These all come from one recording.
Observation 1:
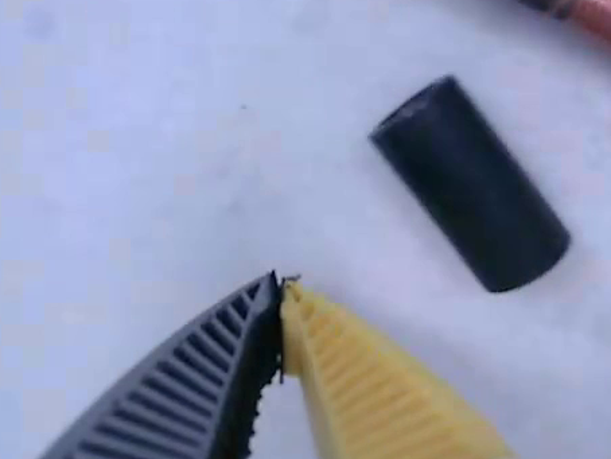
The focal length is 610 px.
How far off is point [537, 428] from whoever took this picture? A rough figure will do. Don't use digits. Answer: six inches
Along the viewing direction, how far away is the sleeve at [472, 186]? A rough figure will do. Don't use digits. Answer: four inches
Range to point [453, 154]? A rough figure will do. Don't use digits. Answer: four inches
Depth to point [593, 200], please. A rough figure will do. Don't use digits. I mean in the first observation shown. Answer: five inches
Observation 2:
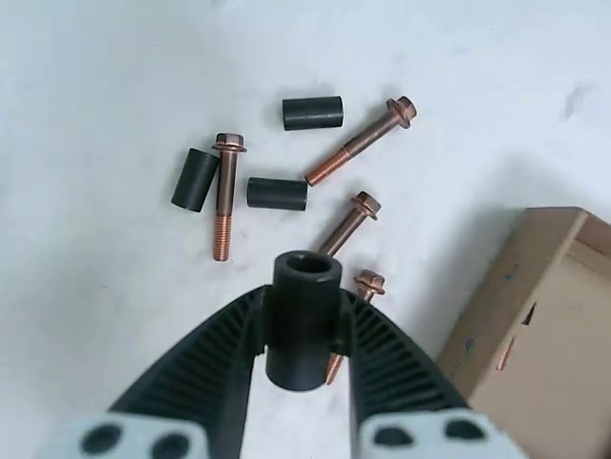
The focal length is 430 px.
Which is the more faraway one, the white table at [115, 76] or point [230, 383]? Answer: the white table at [115, 76]
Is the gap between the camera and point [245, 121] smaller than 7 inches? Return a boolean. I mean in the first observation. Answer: true
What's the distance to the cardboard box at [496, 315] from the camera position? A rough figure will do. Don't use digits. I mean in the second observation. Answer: nine inches
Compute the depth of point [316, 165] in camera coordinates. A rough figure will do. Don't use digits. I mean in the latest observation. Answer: ten inches
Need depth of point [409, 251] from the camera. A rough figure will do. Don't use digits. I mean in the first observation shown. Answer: five inches
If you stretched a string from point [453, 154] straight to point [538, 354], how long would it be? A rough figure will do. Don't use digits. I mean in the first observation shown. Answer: two inches
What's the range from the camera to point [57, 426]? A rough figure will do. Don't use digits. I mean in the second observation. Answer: ten inches
